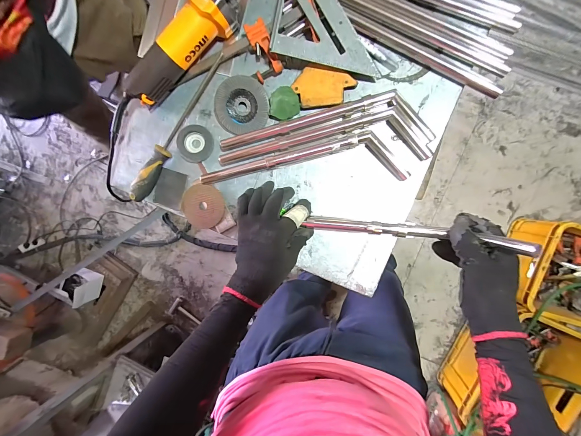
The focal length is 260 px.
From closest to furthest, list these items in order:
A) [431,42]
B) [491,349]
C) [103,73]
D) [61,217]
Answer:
[491,349], [431,42], [103,73], [61,217]

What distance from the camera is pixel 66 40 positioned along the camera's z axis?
55.9cm

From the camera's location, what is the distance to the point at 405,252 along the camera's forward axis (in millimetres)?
1299

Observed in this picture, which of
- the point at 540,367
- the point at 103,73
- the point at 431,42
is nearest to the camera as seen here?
the point at 431,42

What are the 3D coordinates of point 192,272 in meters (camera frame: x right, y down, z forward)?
(-0.547, 0.303, 1.464)

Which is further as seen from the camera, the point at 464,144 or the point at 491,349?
the point at 464,144

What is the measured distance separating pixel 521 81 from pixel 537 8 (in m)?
0.325

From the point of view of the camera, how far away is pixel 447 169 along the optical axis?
125.9 cm

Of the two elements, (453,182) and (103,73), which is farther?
(453,182)

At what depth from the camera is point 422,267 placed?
1283 mm

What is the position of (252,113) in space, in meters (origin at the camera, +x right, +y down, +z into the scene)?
(-0.067, -0.184, 0.460)

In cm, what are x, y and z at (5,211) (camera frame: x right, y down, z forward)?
(-183.1, -4.4, 167.9)

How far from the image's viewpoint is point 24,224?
162.1 cm

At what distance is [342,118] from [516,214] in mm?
1298

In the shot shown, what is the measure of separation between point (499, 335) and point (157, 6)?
2.487 feet

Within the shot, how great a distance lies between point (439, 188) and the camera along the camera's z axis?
4.177ft

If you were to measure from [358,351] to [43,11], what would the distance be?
2.883 ft

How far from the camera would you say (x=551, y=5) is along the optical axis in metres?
1.164

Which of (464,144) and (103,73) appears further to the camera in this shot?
(464,144)

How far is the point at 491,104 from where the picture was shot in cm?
121.8

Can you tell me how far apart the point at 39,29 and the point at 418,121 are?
733 mm

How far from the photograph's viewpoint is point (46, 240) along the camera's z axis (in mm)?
1611

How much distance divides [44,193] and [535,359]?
280.1 cm
